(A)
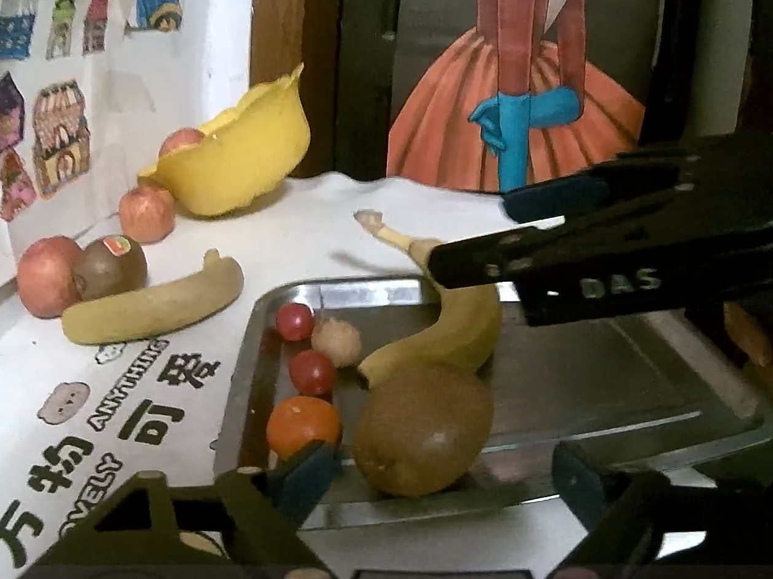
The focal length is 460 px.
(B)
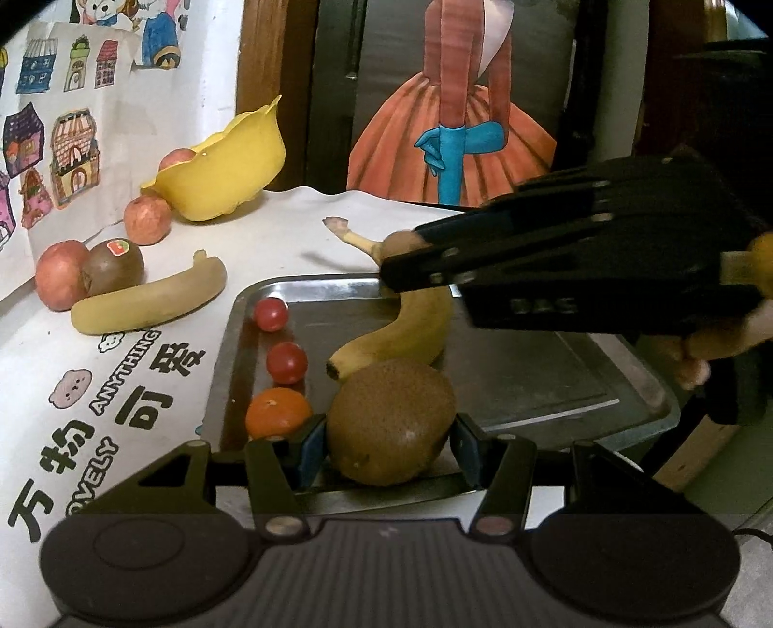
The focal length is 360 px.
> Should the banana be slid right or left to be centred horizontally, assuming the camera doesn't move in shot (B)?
right
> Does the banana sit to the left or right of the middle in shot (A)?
left
